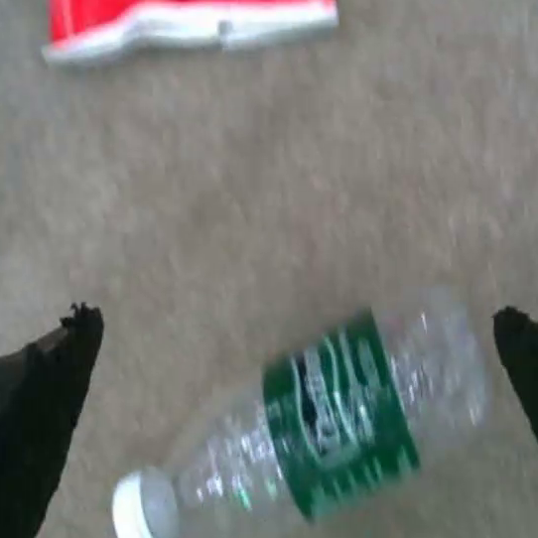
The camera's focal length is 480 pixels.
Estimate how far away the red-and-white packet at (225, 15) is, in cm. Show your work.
Actual size ≈ 16.0 cm
Opposite edges: (50, 15), (336, 15)
Size in pixels = 336 - 50 = 286 px
Distance = focal length · actual size / size in pixels = 480 · 16.0 / 286 = 26.9 cm
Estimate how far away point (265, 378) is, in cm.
21.5
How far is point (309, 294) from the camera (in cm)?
25.9
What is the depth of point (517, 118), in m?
0.24
